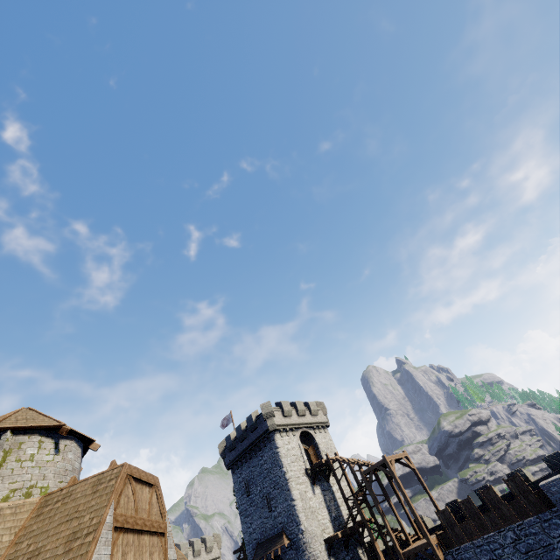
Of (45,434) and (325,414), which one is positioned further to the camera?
(325,414)

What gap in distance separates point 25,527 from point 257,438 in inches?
1074

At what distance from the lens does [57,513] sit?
9.43 meters

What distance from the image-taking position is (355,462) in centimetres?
2906

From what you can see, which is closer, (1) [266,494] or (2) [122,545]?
(2) [122,545]

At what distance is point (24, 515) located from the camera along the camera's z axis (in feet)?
31.6

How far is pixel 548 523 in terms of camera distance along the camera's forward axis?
58.9 ft

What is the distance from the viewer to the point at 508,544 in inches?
746

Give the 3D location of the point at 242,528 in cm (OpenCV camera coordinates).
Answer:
(-426, 2841, 3206)

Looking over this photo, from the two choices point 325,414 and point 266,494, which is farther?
point 325,414

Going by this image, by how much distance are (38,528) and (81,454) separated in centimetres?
517

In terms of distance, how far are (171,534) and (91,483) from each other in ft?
15.6

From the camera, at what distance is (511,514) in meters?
19.2

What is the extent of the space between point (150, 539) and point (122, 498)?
8.29ft

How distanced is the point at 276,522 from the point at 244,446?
8343 mm

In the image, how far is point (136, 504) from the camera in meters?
10.6

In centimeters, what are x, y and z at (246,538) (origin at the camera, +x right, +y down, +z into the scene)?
(-376, 2887, 3127)

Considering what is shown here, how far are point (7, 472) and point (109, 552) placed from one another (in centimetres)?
569

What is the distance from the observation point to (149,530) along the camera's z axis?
35.5 ft

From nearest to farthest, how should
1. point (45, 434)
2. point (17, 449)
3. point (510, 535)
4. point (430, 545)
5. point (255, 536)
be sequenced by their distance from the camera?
point (17, 449) < point (45, 434) < point (510, 535) < point (430, 545) < point (255, 536)

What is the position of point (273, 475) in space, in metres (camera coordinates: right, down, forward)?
(-0.72, 21.56, 30.88)

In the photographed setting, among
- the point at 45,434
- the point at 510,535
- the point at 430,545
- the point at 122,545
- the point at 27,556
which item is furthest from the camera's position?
the point at 430,545

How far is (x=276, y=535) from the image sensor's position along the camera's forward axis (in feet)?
93.1
